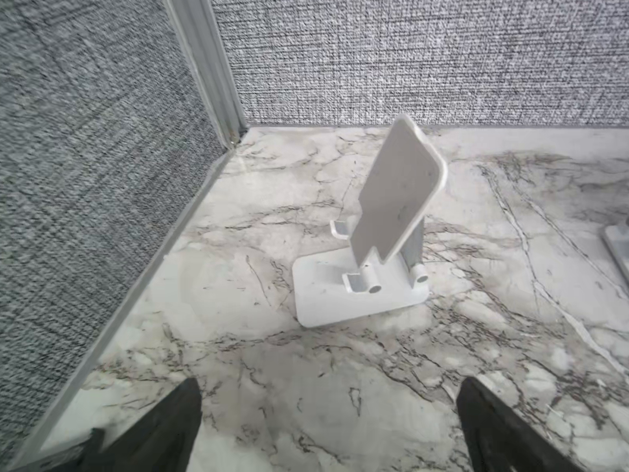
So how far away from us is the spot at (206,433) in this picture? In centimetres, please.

17.7

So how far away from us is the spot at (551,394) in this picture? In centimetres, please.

16.2

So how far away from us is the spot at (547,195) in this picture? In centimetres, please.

26.9

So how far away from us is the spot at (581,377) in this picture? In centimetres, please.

16.5

